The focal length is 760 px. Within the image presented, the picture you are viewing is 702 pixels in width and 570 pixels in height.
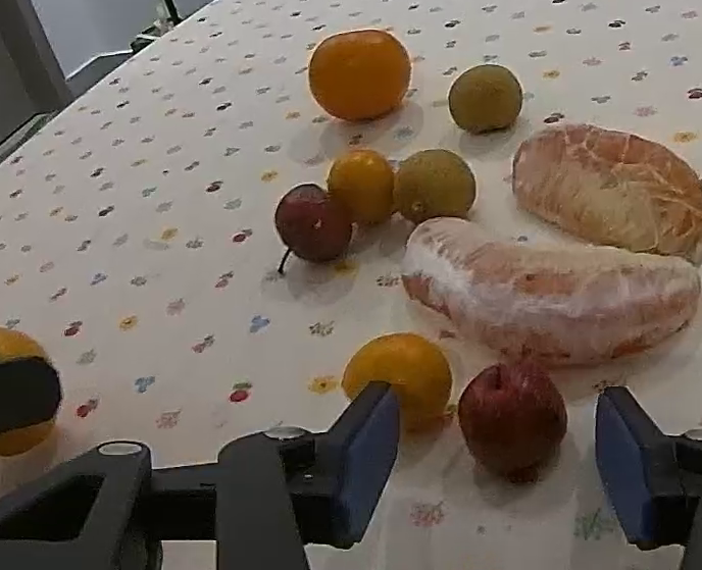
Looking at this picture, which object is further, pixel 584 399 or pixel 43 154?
pixel 43 154

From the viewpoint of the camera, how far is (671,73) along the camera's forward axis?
27.8cm

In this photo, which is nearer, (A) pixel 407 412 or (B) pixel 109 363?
(A) pixel 407 412

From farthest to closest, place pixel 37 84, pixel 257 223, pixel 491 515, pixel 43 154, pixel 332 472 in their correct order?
pixel 37 84 > pixel 43 154 > pixel 257 223 > pixel 491 515 > pixel 332 472

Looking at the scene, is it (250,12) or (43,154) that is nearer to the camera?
(43,154)

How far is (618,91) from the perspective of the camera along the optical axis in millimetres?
280

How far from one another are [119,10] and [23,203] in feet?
8.10

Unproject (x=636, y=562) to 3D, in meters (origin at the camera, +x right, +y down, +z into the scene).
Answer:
(0.056, 0.058, 0.140)

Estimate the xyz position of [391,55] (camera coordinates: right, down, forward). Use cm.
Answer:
(1.5, -9.4, 30.3)

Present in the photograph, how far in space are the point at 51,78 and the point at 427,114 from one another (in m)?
2.74

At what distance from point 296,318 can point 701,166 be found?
0.14 m

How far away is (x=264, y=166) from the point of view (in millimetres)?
319

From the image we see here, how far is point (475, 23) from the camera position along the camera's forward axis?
1.217 ft

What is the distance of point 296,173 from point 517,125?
0.09m

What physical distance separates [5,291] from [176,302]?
0.336ft

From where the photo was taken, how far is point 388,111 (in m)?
0.32

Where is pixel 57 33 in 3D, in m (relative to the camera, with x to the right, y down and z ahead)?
(-1.161, -0.922, 2.666)

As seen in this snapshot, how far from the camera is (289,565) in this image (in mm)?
70

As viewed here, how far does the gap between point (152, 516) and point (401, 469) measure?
9.6 cm

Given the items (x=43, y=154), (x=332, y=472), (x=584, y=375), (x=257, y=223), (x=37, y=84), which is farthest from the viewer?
(x=37, y=84)

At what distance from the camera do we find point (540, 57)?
32.2cm

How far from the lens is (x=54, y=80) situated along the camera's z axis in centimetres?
270.1

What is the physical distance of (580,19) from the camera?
339mm
